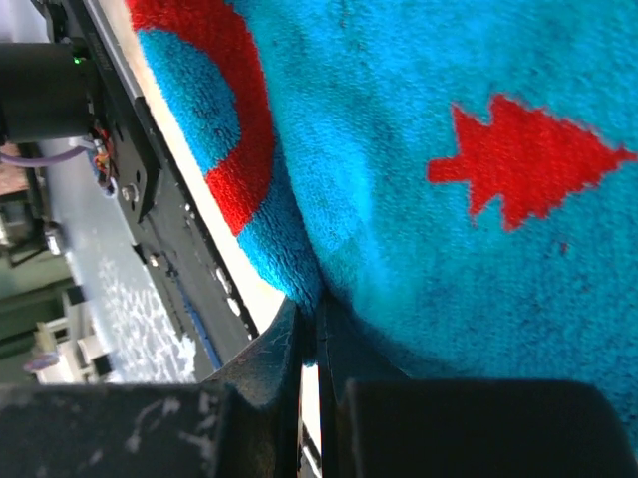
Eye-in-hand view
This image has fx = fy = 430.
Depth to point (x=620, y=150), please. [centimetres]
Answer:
Around 7.6 centimetres.
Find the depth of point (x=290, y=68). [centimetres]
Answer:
Roughly 12.6 centimetres from the viewpoint.
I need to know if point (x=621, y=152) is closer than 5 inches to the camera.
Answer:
Yes
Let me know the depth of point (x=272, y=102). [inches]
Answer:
Approximately 5.2 inches.
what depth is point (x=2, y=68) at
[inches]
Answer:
I'd estimate 10.5 inches.
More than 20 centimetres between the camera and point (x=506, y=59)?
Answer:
No
